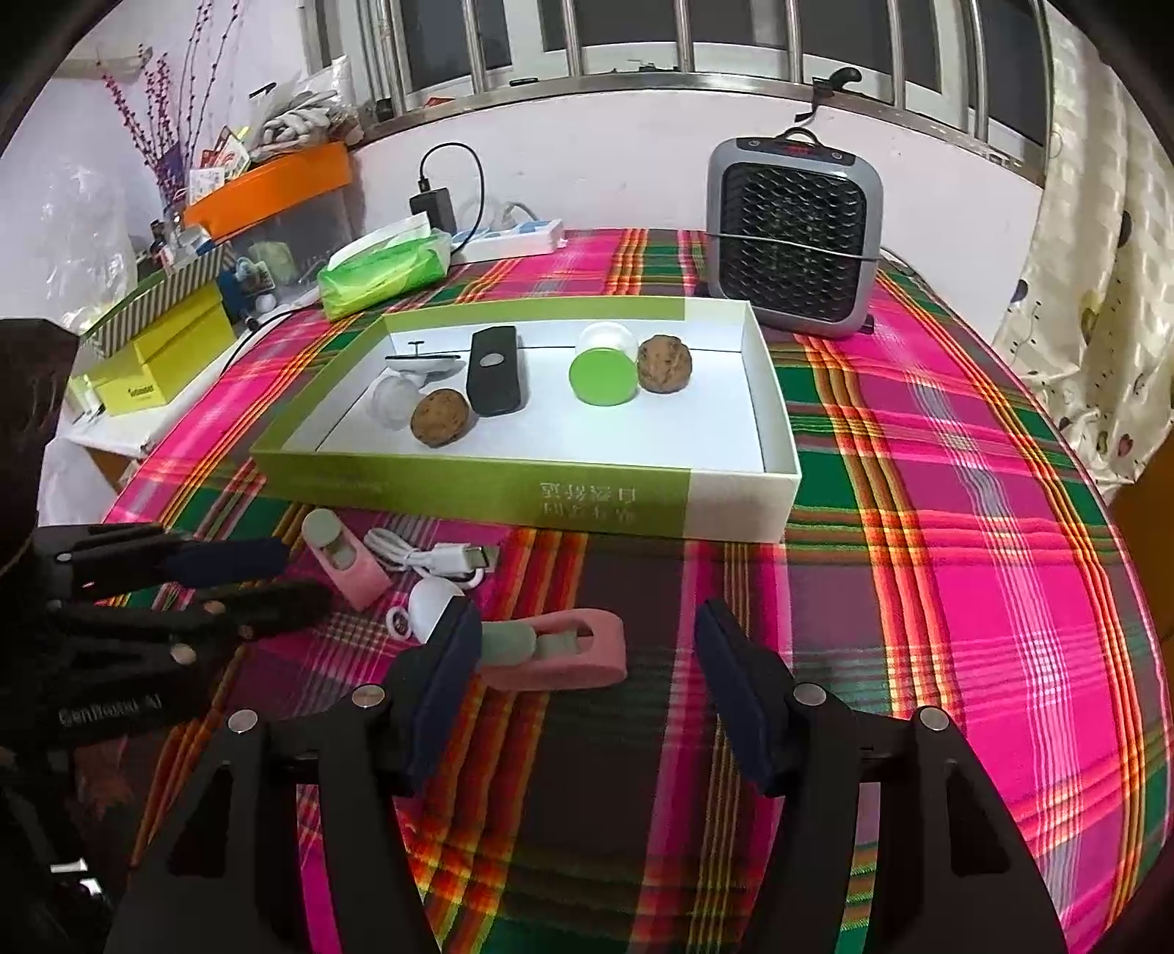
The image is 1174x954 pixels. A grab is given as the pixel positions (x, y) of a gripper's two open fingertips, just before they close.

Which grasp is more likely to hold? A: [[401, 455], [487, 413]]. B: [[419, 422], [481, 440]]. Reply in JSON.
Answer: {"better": "B", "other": "blocked"}

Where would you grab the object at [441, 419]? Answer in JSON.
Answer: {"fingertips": [[401, 439], [491, 428]]}

